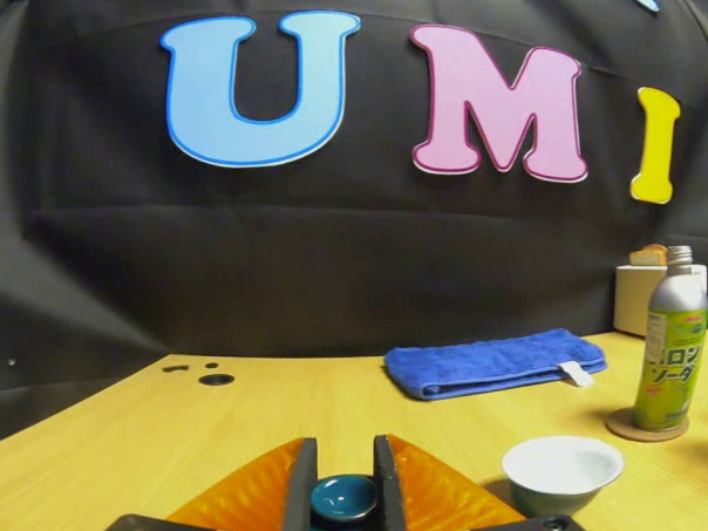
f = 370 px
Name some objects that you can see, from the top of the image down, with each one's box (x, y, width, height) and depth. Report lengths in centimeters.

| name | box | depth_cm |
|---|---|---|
| blue letter U | [161, 11, 200, 157] | 53.6 |
| pink letter M | [410, 25, 177, 158] | 56.2 |
| white box | [613, 265, 94, 71] | 65.3 |
| blue towel | [384, 329, 222, 71] | 50.6 |
| white bowl | [502, 435, 122, 80] | 19.4 |

